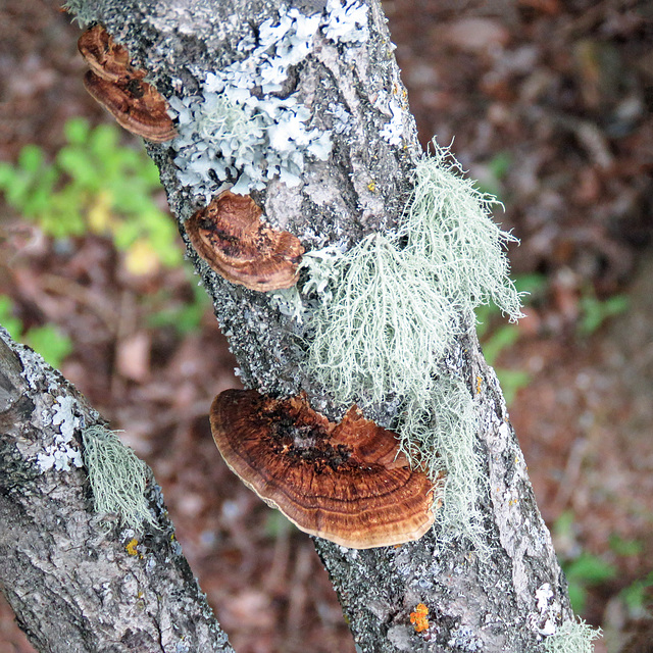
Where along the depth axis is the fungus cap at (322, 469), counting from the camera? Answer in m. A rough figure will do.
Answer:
0.31 metres
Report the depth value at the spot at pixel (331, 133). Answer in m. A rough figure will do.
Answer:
0.28 metres
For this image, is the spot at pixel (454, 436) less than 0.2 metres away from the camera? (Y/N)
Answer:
N
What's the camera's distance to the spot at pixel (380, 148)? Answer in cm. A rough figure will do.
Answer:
29 centimetres
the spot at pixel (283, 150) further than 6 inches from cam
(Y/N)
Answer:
Y
